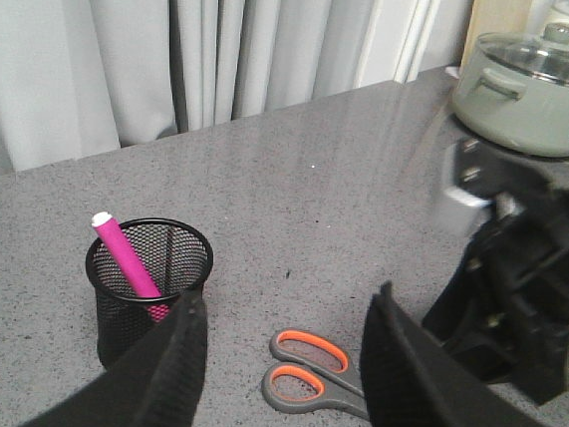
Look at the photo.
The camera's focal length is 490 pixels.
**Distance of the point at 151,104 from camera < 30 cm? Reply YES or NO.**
NO.

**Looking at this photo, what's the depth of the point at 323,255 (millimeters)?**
537 mm.

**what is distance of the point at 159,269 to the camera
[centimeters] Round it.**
41 cm.

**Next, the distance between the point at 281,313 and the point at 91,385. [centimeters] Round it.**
40 cm.

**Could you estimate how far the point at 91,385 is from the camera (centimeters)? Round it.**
7 cm.

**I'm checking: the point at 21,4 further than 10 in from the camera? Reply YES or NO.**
YES.

